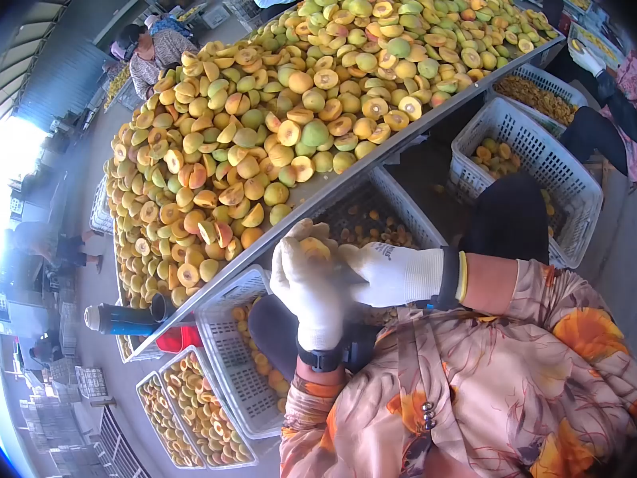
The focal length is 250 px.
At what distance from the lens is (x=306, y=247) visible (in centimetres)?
29.3

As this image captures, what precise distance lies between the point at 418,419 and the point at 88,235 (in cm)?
289.9

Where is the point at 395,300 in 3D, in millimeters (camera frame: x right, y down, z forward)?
(92, 72, 274)

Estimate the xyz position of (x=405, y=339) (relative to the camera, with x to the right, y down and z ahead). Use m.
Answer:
(0.120, 0.137, 0.299)

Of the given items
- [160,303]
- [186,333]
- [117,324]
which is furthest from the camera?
[186,333]

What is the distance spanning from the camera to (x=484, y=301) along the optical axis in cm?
23.2

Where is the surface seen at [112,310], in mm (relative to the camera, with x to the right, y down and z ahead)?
(-637, 213, 532)

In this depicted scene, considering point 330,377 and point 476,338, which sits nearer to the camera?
point 476,338

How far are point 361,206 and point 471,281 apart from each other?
718mm

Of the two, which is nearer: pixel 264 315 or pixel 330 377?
pixel 330 377

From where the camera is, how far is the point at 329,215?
1.004 m

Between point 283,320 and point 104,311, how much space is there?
585mm

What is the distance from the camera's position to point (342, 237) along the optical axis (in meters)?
0.932

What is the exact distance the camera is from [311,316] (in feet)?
0.951

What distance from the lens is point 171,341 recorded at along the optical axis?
927mm

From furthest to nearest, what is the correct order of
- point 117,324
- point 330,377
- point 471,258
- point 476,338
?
point 117,324 > point 330,377 > point 471,258 > point 476,338

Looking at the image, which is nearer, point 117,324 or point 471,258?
point 471,258

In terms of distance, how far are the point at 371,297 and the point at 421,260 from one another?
2.95 inches

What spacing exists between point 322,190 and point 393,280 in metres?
0.307

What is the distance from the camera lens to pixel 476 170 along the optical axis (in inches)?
22.20

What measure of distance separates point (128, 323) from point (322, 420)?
670mm

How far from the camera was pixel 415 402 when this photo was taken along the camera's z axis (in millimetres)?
197

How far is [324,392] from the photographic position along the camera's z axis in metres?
0.290
